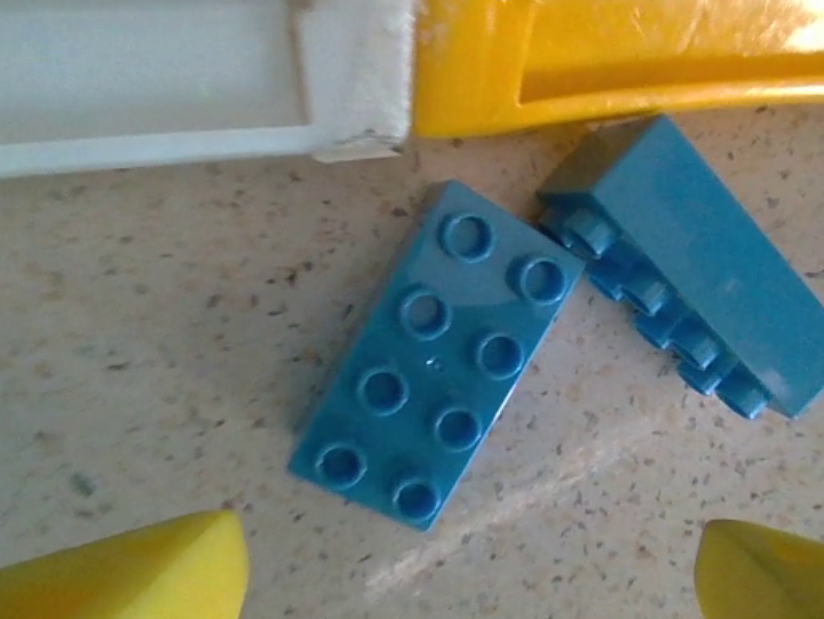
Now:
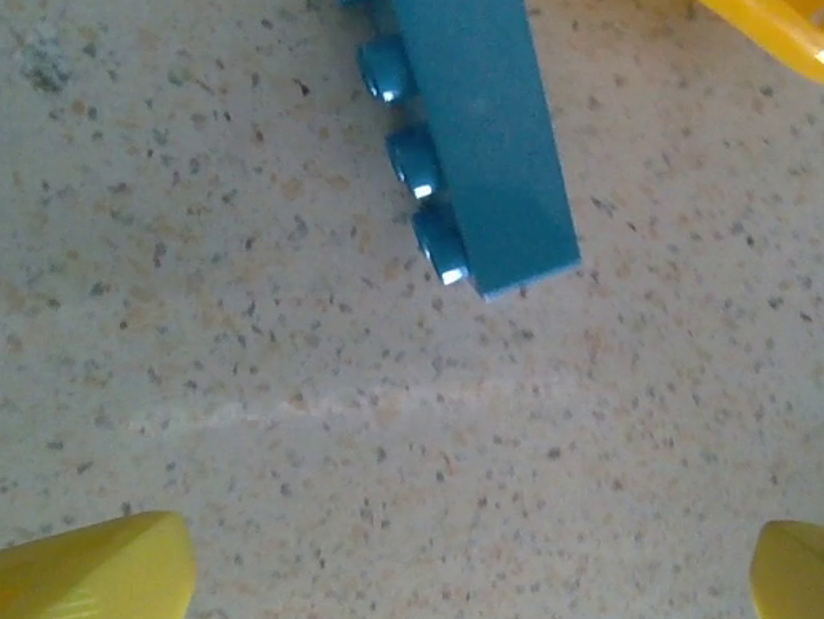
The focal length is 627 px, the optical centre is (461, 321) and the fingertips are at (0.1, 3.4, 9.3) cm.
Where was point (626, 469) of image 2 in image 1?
out of view
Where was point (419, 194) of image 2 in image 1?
[705, 363]
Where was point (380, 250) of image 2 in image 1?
[658, 404]
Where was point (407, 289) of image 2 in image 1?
[690, 423]
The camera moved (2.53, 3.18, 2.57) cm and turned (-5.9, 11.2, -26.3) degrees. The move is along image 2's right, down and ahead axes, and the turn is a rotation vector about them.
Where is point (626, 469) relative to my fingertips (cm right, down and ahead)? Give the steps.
Same point in image 1: out of view, so can't triangulate
Depth ≈ 17.4 cm
Right of the camera = (x - centre x) * depth / focal length = (626 - 461) * 17.4 / 627 = 4.6 cm
Down from the camera = (y - centre y) * depth / focal length = (469 - 321) * 17.4 / 627 = 4.1 cm
Offset = (right, down, depth) - fingertips = (4.6, 4.1, 17.4) - (0.1, 3.4, 9.3) = (4.5, 0.7, 8.1) cm
If I closed now, would that point be between the fingertips? no
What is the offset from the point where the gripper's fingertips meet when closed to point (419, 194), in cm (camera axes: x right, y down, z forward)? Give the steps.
Same point in image 1: (705, 363)
Lens distortion: small
Corrected for the turn = (705, 363) rotated by (5.9, -11.2, 26.3) degrees = (548, 371)
Disparity in y = 371 - 194 = 177 px
Pixels from centre = 371 - 321 = 50 px
Depth = (focal length * move down - pixels from centre * move ahead) / disparity = (627 * 3.18 - 50 * 2.57) / 177 = (1993.86 - 128.5) / 177 = 1865.36 / 177 = 10.5 cm
Right of the camera = (x - centre x) * depth / focal length = (419 - 461) * 10.5 / 627 = -0.7 cm
Down from the camera = (y - centre y) * depth / focal length = (194 - 321) * 10.5 / 627 = -2.1 cm
Offset = (right, down, depth) - fingertips = (-0.7, -2.1, 10.5) - (0.1, 3.4, 9.3) = (-0.8, -5.5, 1.2) cm
If I closed now, would that point be between the fingertips? no
